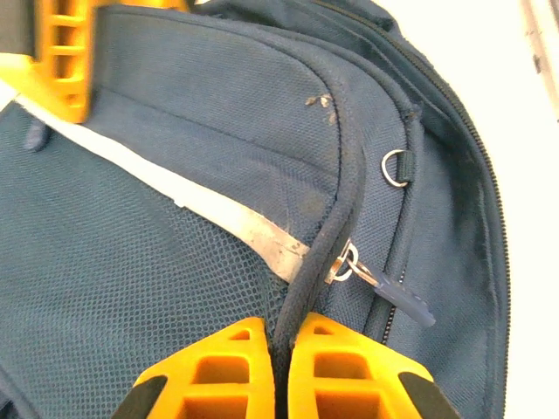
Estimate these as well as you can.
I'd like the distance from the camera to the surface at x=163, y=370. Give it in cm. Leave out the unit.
6.5
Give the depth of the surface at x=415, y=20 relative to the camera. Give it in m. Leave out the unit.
0.234
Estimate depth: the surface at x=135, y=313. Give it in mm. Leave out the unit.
115
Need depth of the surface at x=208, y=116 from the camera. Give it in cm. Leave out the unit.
12.4
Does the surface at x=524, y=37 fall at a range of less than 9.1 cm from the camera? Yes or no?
no
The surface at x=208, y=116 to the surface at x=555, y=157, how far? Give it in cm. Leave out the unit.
18.3
